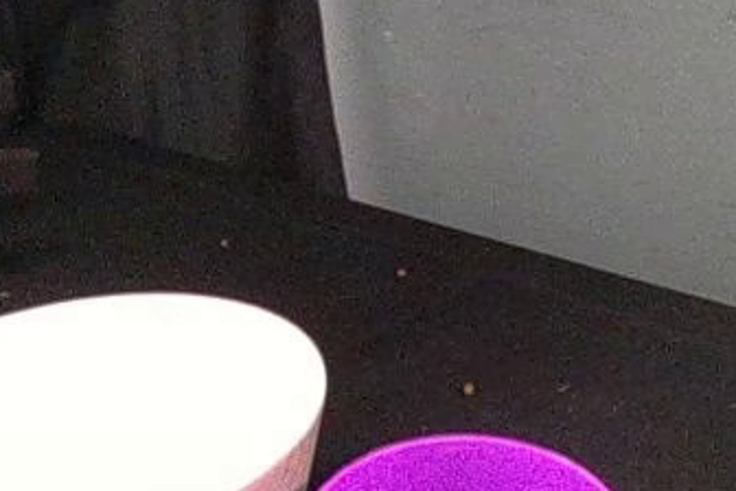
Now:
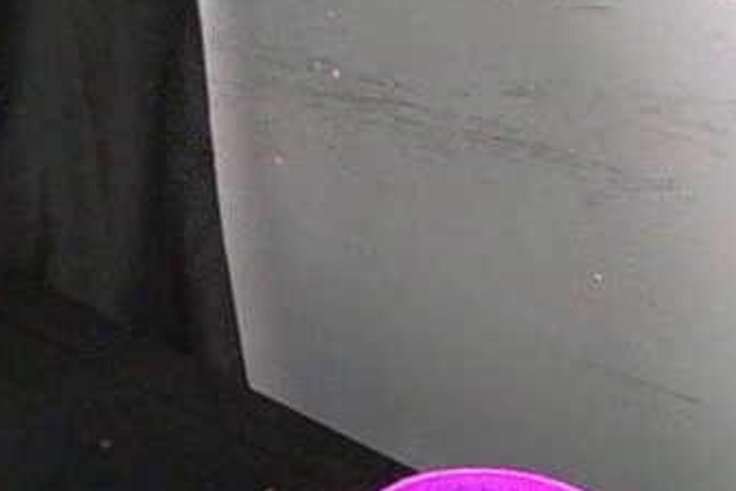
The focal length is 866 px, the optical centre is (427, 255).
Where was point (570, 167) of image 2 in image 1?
out of view
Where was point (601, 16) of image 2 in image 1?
out of view
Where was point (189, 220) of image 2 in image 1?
[299, 93]
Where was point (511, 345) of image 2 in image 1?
[645, 196]
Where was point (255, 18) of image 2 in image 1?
out of view
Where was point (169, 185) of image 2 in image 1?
[277, 58]
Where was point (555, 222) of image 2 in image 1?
[692, 46]
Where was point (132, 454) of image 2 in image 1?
[252, 251]
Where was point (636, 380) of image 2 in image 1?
out of view
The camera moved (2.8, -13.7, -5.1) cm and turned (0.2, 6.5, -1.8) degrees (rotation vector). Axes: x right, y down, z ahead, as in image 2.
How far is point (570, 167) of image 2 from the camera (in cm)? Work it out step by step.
Match in image 1: out of view, so can't triangulate
Depth ~ 77.6 cm
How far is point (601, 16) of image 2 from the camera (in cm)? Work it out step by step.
Match in image 1: out of view, so can't triangulate
Depth ~ 72.1 cm
